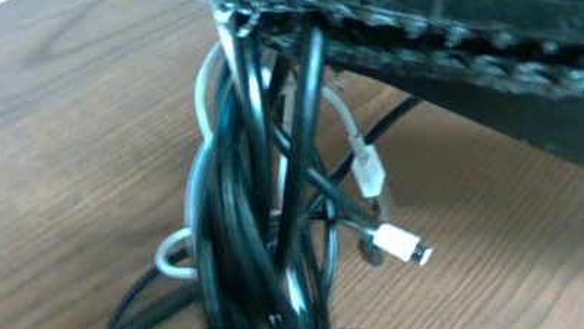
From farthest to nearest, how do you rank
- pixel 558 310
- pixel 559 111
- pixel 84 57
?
1. pixel 84 57
2. pixel 558 310
3. pixel 559 111

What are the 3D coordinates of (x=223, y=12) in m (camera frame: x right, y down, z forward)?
(-0.012, -0.027, 0.085)

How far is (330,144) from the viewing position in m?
0.346

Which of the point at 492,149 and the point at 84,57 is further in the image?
the point at 84,57

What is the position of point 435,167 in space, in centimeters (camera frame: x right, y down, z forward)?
(10.0, 0.2, 33.5)

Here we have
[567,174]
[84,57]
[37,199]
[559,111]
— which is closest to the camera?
[559,111]

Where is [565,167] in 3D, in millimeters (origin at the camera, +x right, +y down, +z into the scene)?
(193, 2, 341)

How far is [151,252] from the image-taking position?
0.930 ft

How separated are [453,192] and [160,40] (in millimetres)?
274

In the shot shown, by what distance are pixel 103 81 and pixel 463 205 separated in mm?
287

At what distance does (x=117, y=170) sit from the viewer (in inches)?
12.72

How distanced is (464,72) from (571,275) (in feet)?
0.884

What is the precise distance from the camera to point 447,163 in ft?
1.112

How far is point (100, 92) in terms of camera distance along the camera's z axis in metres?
0.370

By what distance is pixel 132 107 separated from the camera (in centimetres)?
36.2

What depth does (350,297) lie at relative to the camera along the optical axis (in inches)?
10.67

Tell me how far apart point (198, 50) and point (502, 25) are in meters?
0.371

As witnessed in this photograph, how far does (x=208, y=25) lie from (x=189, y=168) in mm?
167

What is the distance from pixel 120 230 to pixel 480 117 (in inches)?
10.23

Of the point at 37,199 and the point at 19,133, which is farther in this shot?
the point at 19,133

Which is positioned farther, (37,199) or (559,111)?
(37,199)

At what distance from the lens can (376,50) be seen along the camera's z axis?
7.7cm

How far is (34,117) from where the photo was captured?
35.1 cm
